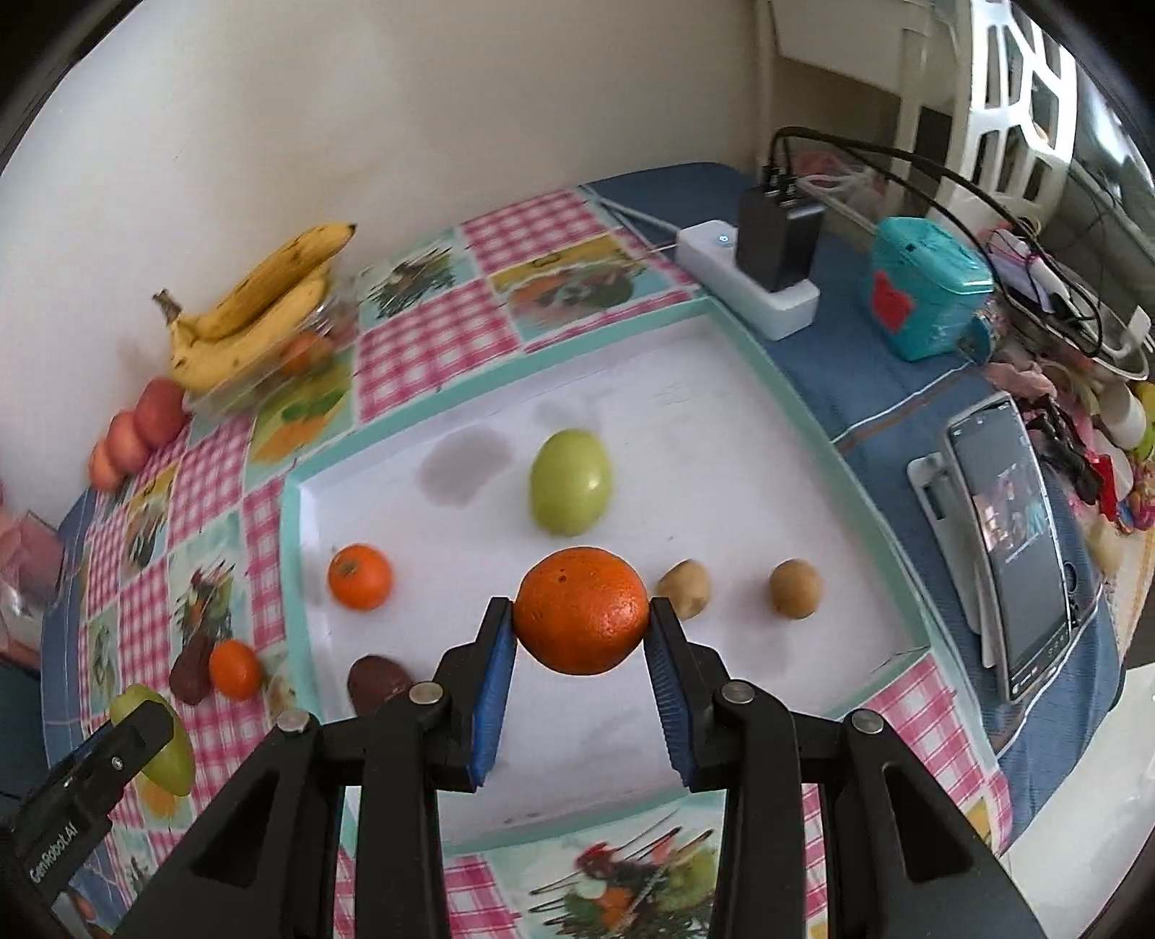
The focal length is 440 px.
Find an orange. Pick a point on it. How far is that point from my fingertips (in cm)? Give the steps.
Where the fingertips would meet: at (579, 618), depth ≈ 12.9 cm
Orange: at (582, 611), depth ≈ 10.0 cm
Forward = object depth − fingertip depth = 10.0 − 12.9 = -2.9 cm
Right of the fingertips ≈ 0.0 cm
Down from the fingertips ≈ -1.0 cm
Straight-line distance = √(forward² + right² + down²) = √((-2.9)² + 0.0² + (-1.0)²) = 3.1 cm
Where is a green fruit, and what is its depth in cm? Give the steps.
Position in the image: (571, 481)
Edge pixels: (528, 482), (613, 482)
Span in pixels = 613 − 528 = 85 px
True span ≈ 3.9 cm
Distance = focal length × true span ÷ span in pixels = 440 × 3.9 ÷ 85 = 20.2 cm
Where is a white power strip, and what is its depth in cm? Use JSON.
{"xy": [749, 288], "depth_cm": 25.3}
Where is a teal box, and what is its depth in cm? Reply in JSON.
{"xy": [928, 290], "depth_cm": 18.9}
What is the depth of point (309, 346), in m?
0.29
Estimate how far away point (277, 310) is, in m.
0.28
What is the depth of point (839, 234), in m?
0.32
